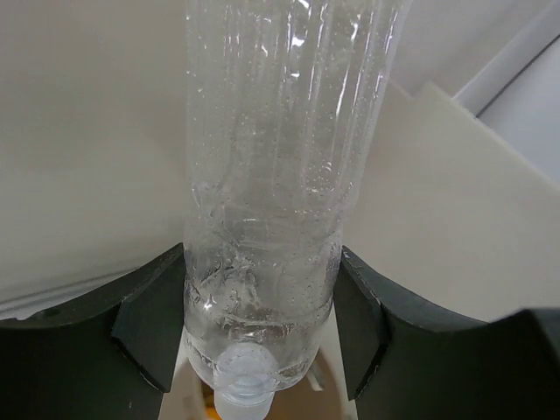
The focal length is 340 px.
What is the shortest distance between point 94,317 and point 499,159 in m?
0.620

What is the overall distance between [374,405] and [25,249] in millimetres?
514

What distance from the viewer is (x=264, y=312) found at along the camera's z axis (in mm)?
116

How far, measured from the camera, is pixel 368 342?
0.288 feet

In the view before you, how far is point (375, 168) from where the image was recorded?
0.663m

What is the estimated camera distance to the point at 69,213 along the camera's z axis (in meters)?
0.453

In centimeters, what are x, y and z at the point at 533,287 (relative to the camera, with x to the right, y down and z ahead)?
(40.2, 11.4, 52.5)

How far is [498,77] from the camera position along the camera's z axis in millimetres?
720

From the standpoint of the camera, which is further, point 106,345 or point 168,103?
point 168,103

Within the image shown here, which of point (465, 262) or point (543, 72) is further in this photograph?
point (543, 72)

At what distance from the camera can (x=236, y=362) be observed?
0.117 metres

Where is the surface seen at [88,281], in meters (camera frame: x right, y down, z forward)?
(-0.326, 0.120, 0.602)

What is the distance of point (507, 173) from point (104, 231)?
0.633 m

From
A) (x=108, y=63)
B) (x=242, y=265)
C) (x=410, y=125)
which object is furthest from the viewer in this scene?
(x=410, y=125)

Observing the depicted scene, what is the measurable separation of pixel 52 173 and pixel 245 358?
0.376m

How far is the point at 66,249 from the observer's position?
1.661 ft

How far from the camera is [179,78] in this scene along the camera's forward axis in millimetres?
394
